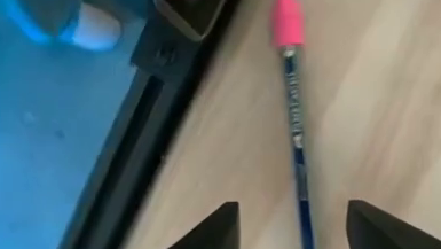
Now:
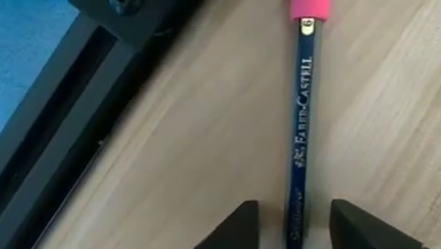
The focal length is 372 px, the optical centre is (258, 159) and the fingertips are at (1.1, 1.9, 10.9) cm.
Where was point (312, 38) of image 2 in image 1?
[294, 58]
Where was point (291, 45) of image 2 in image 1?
[280, 67]
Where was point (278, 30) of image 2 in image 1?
[271, 59]
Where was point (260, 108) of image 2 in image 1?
[265, 114]
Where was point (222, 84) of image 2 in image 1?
[237, 101]
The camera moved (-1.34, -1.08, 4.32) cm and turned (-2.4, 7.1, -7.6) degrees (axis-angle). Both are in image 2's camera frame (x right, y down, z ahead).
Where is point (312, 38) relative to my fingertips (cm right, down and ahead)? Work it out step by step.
Same point in image 1: (294, 58)
Lens distortion: small
With the camera's turn undone = (294, 58) rotated by (2.4, -7.1, 7.6) degrees = (262, 44)
Shift in x = 262 − 312 = -50 px
Pixels from centre = 262 − 258 = 4 px
Depth = (focal length × move right − pixels from centre × move ahead) / shift = (372 × (-1.34) − 4 × 4.32) / (-50) = (-498.48 − 17.28) / (-50) = -515.76 / (-50) = 10.3 cm
Right of the camera = (x − centre x) × depth / focal length = (312 − 258) × 10.3 / 372 = 1.5 cm
Down from the camera = (y − centre y) × depth / focal length = (38 − 159) × 10.3 / 372 = -3.4 cm
From the fingertips = (right, down, depth) − fingertips = (1.5, -3.4, 10.3) − (1.1, 1.9, 10.9) = (0.4, -5.3, -0.6) cm
Between the fingers? no
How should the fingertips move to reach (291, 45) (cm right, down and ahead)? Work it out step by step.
Same point in image 1: (280, 67)
Lens distortion: small
With the camera's turn undone = (280, 67) rotated by (2.4, -7.1, 7.6) degrees = (247, 51)
Shift in x = 247 − 291 = -44 px
Pixels from centre = 247 − 258 = -11 px
Depth = (focal length × move right − pixels from centre × move ahead) / shift = (372 × (-1.34) − (-11) × 4.32) / (-44) = (-498.48 − (-47.52)) / (-44) = -450.96 / (-44) = 10.2 cm
Right of the camera = (x − centre x) × depth / focal length = (291 − 258) × 10.2 / 372 = 0.9 cm
Down from the camera = (y − centre y) × depth / focal length = (45 − 159) × 10.2 / 372 = -3.1 cm
From the fingertips = (right, down, depth) − fingertips = (0.9, -3.1, 10.2) − (1.1, 1.9, 10.9) = (-0.2, -5.0, -0.7) cm
Between the fingers? no
